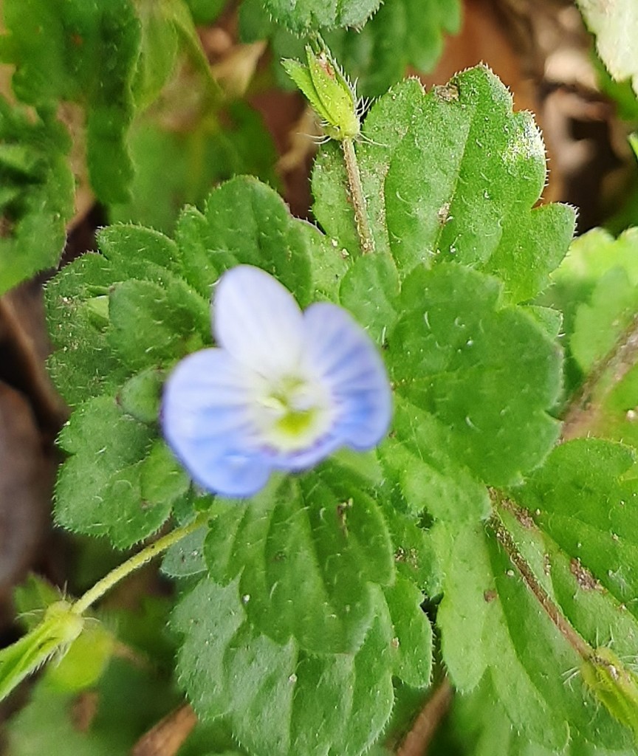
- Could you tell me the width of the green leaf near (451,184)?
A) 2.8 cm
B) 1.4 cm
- B
